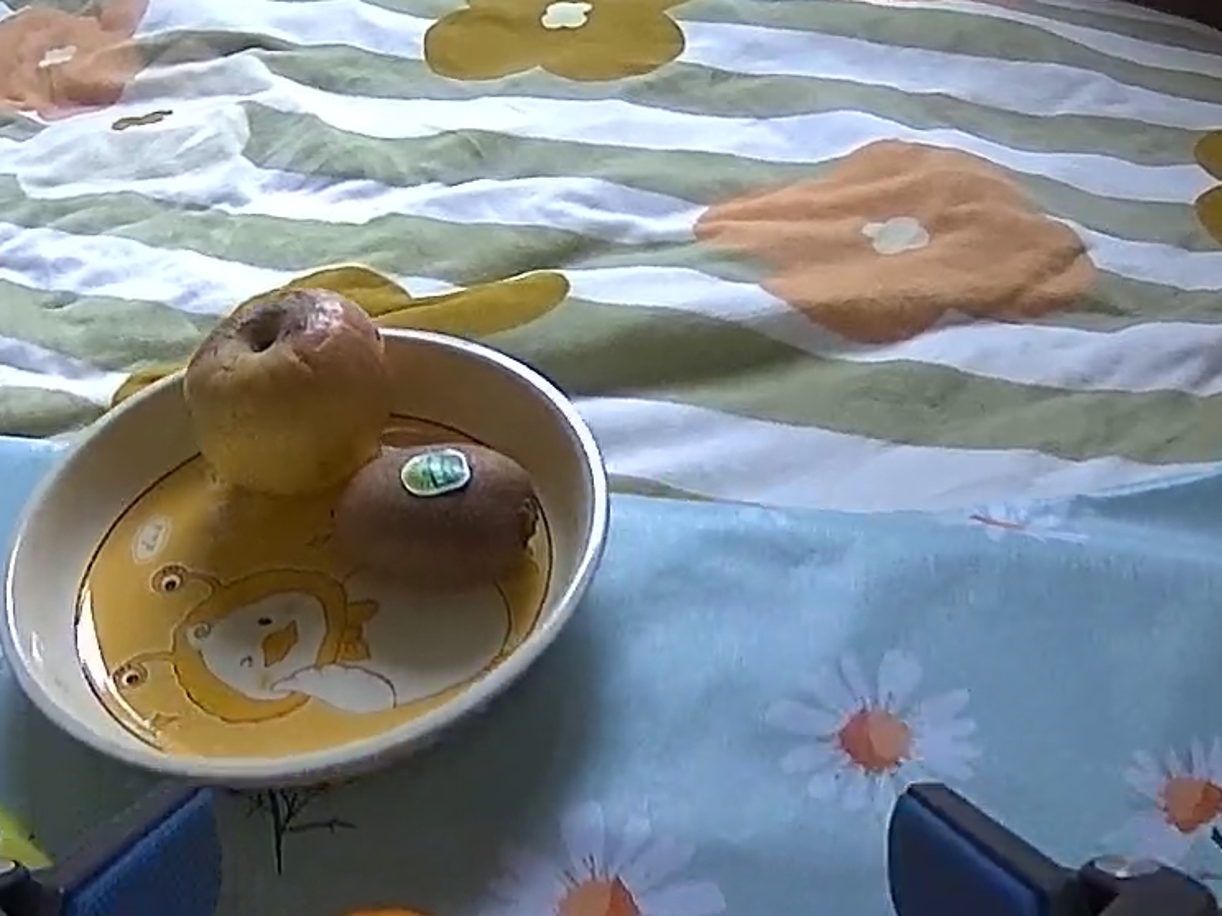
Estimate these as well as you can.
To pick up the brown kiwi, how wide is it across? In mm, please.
45 mm
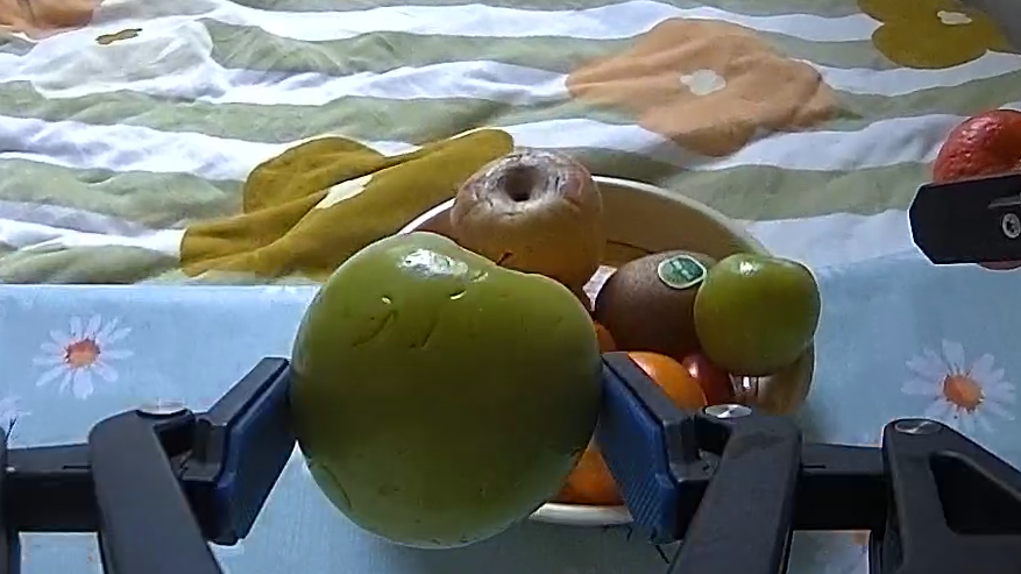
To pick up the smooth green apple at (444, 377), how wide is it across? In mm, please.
48 mm
